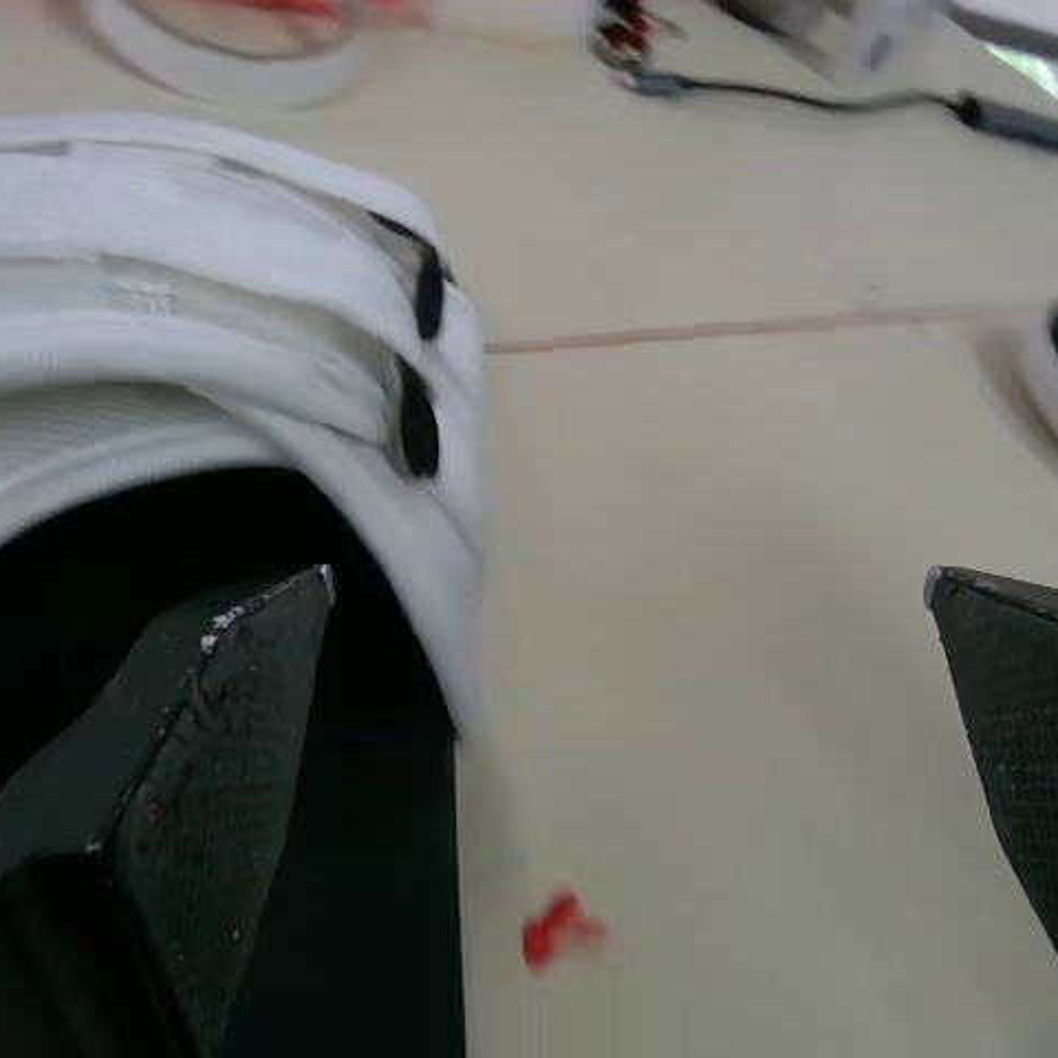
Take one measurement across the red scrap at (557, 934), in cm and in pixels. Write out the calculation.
Actual size ≈ 1.3 cm
Edges: (525, 962), (585, 910)
Size in the image = √((585 − 525)² + (962 − 910)²) = 79 px
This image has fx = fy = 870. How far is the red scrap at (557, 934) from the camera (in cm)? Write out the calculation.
Depth = focal length × actual size / size in the image = 870 × 1.3 / 79 = 14.3 cm
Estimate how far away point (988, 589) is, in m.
0.089
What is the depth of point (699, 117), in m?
0.382
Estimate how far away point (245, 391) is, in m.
0.117
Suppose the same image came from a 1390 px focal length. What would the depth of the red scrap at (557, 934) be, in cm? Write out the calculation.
Depth = focal length × actual size / size in the image = 1390 × 1.3 / 79 = 22.9 cm
